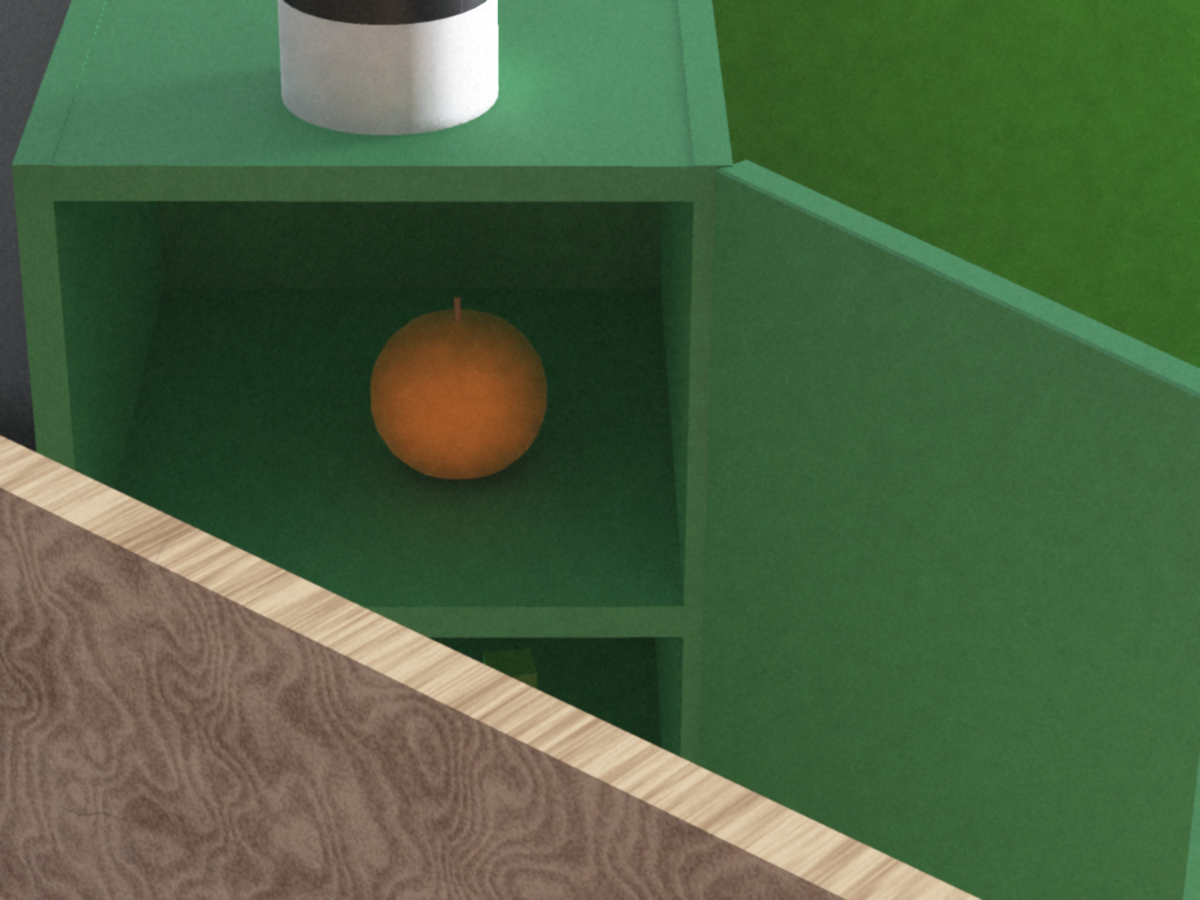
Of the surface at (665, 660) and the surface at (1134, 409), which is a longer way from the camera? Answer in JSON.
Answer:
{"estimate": "surface at (665, 660)"}
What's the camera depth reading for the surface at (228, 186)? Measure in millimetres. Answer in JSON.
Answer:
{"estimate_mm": 1080}
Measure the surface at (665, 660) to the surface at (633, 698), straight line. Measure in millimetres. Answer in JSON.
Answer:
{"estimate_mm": 85}
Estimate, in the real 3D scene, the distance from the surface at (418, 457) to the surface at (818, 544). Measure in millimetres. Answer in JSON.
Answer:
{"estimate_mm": 191}
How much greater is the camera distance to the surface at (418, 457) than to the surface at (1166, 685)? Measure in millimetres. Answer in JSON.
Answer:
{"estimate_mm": 235}
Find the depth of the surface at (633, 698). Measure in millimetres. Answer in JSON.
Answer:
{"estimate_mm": 1425}
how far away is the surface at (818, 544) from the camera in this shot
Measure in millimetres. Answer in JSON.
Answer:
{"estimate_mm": 1097}
